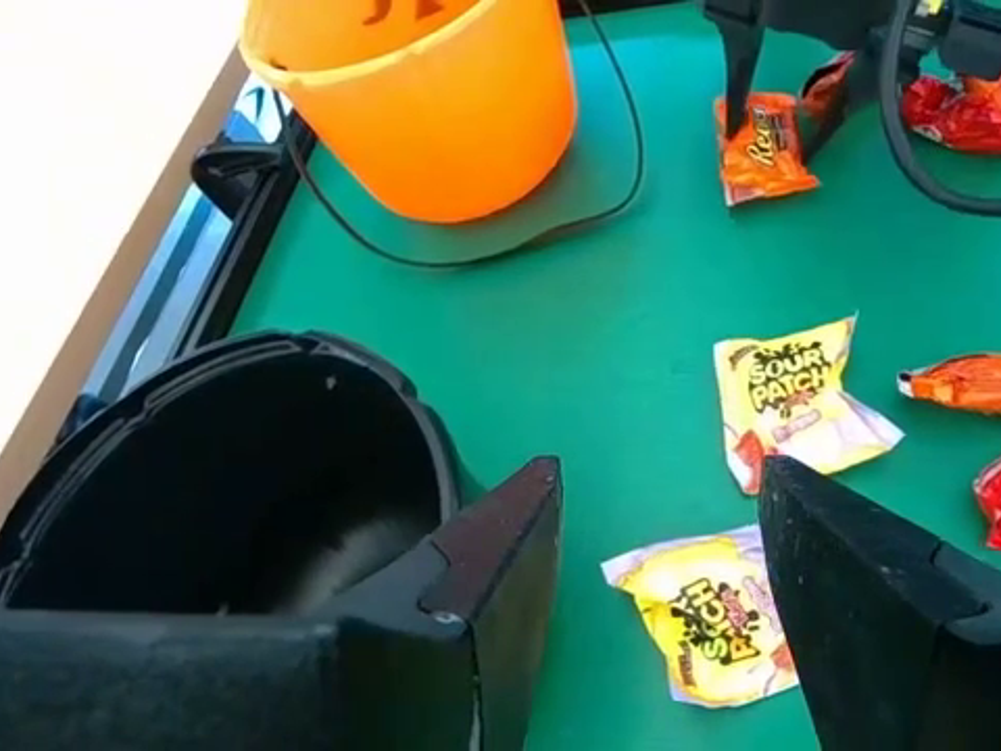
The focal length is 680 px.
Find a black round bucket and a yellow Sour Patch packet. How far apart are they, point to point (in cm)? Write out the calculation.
Black round bucket: pixel (228, 501), depth ≈ 28.8 cm
Yellow Sour Patch packet: pixel (707, 606), depth ≈ 26.9 cm
Gap in the image plane ≈ 20.5 cm
Depth gap = 28.8 - 26.9 = 1.9 cm
Distance = √(gap in the image plane² + depth gap²) = √(20.5² + 1.9²) = 20.6 cm
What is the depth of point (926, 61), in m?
0.403
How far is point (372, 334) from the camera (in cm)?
40.9
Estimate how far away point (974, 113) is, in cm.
35.2
